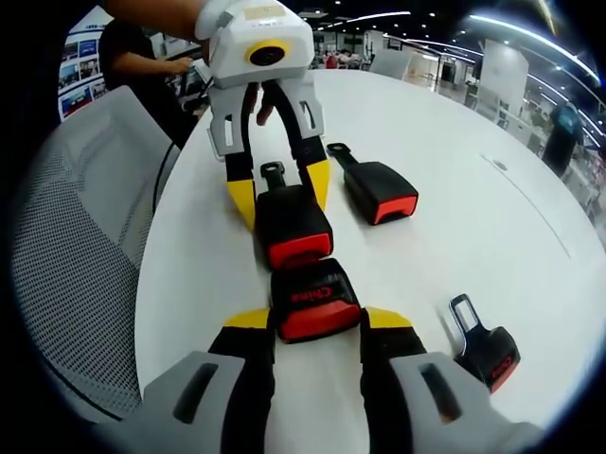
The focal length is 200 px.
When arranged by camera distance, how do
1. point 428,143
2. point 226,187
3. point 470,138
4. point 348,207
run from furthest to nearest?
point 470,138
point 428,143
point 226,187
point 348,207

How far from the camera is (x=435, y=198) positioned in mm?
204

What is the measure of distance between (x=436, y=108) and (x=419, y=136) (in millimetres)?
422

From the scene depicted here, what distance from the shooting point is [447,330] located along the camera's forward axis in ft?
0.351

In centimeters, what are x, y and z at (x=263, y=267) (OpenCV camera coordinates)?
(-3.7, 3.6, 15.6)

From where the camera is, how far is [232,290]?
141 millimetres

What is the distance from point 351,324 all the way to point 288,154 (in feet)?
0.785

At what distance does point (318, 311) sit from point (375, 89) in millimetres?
871

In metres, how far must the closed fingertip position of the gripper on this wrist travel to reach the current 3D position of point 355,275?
0.043

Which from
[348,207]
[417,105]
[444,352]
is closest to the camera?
[444,352]

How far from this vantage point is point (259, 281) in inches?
5.78

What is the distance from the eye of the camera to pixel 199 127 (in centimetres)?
43.2

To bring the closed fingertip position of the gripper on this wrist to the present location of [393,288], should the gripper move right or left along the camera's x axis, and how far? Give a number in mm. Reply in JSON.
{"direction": "right", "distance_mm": 60}

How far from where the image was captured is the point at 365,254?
0.522 ft

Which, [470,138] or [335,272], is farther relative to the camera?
[470,138]

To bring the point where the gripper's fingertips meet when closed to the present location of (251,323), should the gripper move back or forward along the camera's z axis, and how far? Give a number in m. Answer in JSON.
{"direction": "back", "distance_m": 0.038}

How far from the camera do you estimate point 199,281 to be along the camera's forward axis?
146 millimetres

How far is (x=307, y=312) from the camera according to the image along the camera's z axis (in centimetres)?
10.3

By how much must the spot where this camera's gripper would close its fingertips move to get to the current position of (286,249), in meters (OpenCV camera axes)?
(-0.019, -0.043, 0.008)

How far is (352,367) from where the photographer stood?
0.101m

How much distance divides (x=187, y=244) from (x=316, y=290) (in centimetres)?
14.1

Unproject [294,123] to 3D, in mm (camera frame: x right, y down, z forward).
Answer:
(-12, -85, 158)

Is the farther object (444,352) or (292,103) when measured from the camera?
(292,103)

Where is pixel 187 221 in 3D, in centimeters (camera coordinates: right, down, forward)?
(-13.7, 0.0, 19.4)

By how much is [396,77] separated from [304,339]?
167.8cm

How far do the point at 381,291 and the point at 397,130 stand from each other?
34.1 cm

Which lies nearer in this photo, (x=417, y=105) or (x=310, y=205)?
(x=310, y=205)
